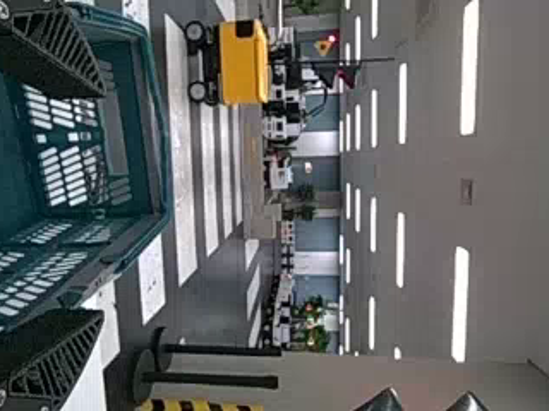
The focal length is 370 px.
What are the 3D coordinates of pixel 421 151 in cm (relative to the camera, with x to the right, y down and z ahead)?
(199.5, -74.3, 526.3)

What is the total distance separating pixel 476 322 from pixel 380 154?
4711 millimetres

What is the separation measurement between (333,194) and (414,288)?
830.5 cm

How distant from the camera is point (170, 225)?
293.0cm

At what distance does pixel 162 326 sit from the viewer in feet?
8.878

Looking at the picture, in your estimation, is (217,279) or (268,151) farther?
(268,151)

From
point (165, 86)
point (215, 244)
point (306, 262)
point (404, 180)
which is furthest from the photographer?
point (306, 262)

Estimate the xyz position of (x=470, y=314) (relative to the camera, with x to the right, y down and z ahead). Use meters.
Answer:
(1.912, 1.068, 3.793)

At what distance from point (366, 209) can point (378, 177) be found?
164.8 centimetres

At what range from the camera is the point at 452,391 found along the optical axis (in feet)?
8.260

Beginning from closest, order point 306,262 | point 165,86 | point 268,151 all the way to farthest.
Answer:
point 165,86 < point 268,151 < point 306,262

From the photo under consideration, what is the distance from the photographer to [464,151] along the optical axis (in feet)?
12.928

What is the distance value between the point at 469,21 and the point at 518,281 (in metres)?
2.472

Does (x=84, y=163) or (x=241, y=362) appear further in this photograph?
(x=241, y=362)

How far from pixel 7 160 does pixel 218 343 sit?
456.5cm

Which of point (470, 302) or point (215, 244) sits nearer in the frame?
point (470, 302)

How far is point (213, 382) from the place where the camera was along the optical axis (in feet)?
7.389

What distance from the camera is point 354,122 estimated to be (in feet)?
36.369

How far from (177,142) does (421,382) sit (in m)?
2.572

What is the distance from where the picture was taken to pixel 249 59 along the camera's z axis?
11.005ft

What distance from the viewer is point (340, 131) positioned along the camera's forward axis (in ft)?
43.787

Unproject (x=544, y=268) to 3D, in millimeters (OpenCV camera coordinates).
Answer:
(1848, 431, 2700)

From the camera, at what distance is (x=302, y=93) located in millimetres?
10322
